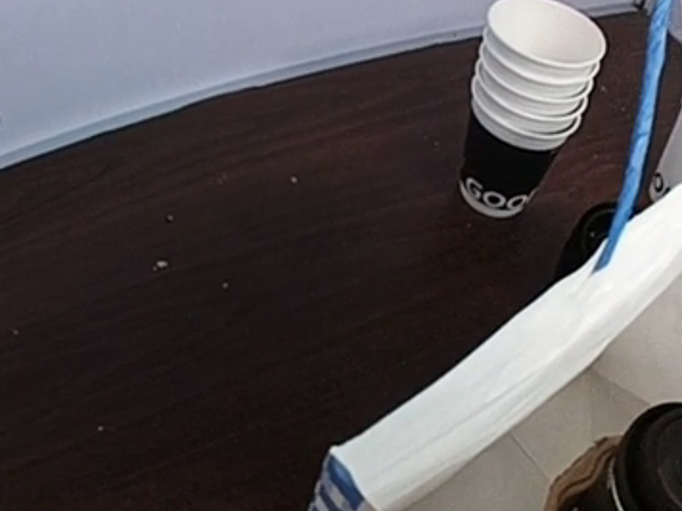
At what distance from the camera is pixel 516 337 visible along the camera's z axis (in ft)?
0.558

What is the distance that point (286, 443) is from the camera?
1.359ft

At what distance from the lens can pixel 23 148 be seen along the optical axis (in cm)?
56.5

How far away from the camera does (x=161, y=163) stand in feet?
1.840

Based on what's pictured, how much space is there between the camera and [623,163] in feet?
2.010

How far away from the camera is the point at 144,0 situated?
53.6 cm

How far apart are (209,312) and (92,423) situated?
12.0cm

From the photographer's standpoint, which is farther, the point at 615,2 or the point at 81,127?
the point at 615,2

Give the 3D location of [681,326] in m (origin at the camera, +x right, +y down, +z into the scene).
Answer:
(0.209, 0.040, 0.357)

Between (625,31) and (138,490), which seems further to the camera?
(625,31)

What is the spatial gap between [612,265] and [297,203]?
0.377 metres

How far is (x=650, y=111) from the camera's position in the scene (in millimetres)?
163

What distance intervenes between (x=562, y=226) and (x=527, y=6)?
19.8cm

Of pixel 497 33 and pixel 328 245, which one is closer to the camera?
pixel 497 33

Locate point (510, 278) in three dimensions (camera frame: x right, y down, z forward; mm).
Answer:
(138, 18, 513)

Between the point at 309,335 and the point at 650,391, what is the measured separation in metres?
0.244

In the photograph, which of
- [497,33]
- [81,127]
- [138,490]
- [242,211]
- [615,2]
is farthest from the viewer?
[615,2]

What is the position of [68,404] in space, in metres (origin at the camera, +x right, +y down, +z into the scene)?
(-0.190, 0.103, 0.414)

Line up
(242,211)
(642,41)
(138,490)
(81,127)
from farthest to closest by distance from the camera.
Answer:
(642,41), (81,127), (242,211), (138,490)

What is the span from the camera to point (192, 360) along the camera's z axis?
17.50 inches

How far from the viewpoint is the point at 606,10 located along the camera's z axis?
0.819 metres

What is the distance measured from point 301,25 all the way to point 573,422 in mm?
461

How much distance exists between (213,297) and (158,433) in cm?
11.5
